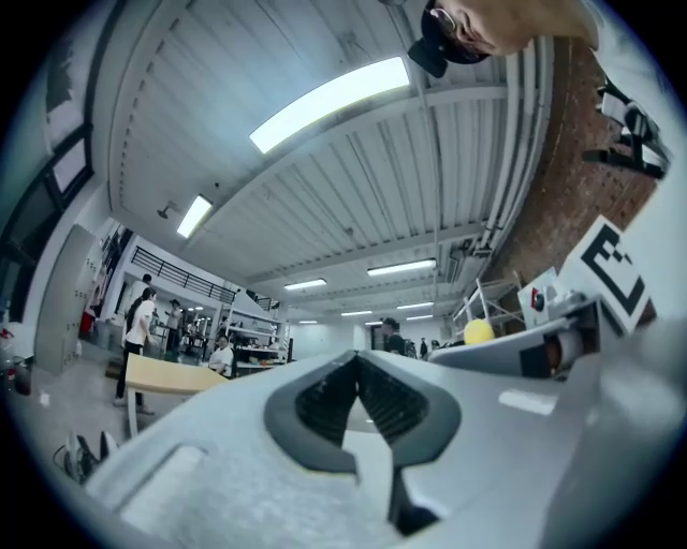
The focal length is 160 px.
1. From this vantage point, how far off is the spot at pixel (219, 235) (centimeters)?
225.7 cm.
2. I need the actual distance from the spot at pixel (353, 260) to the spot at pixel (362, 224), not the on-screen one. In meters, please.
0.676 m or so.
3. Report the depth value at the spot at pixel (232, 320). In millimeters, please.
3018 mm, roughly.
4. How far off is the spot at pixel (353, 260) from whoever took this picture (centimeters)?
Roughly 263.7 cm.
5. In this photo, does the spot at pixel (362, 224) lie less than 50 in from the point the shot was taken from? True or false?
False.
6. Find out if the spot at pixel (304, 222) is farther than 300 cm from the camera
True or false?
False.
